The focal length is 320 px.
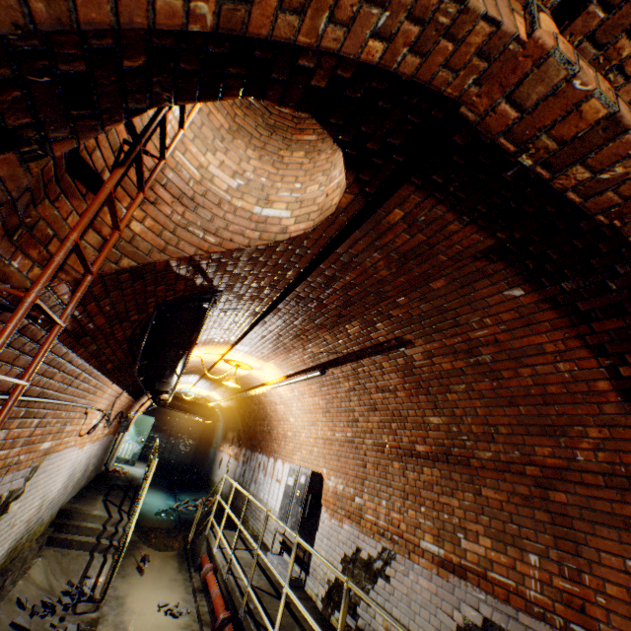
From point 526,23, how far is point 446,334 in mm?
2571

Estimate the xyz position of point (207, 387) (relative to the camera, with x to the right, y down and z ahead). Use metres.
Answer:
(-4.56, 3.06, 13.31)

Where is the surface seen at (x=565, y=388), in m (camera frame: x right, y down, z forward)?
(2.08, 0.61, 2.63)

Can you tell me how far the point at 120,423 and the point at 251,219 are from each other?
33.9 feet

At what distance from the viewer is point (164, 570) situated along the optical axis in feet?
24.3

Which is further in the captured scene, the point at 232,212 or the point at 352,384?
the point at 352,384

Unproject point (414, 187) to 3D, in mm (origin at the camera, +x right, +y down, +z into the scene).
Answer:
(609, -785, 1940)

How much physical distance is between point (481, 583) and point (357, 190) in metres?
3.93

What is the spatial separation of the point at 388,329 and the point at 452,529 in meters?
2.40

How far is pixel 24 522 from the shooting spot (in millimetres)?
4383

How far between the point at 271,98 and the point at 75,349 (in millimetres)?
2773

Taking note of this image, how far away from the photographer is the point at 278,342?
5379 millimetres

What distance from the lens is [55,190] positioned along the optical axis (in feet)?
5.42

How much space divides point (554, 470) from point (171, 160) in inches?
166

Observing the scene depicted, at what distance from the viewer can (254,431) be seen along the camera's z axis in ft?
38.2

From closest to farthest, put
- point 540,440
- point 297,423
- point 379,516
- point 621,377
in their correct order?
point 621,377 < point 540,440 < point 379,516 < point 297,423

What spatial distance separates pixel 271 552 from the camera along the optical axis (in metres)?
6.88

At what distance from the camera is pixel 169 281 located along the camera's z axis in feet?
9.52

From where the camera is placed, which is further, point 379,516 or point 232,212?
point 379,516

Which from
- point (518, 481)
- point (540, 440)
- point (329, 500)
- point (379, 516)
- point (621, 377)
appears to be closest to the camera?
point (621, 377)

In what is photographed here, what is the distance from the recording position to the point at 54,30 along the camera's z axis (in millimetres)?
669

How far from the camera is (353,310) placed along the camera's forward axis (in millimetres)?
3617

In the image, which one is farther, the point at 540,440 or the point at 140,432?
the point at 140,432
